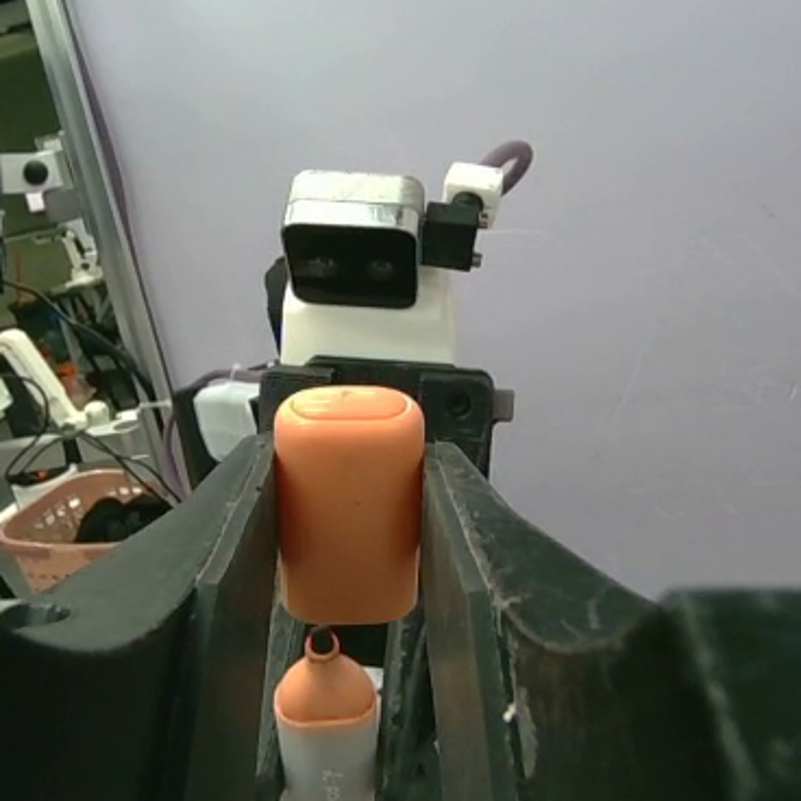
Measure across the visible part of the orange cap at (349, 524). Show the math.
Actual size ~ 3.9 cm
Opposite edges: (349, 386), (349, 623)
Size in pixels = 623 - 386 = 237 px
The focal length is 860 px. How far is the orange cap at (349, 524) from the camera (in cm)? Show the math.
Depth = focal length * actual size / size in pixels = 860 * 3.9 / 237 = 14.2 cm
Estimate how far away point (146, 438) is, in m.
0.917
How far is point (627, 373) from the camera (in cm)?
77.2
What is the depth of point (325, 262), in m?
0.268
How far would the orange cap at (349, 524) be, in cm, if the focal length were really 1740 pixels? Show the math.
Depth = focal length * actual size / size in pixels = 1740 * 3.9 / 237 = 28.6 cm
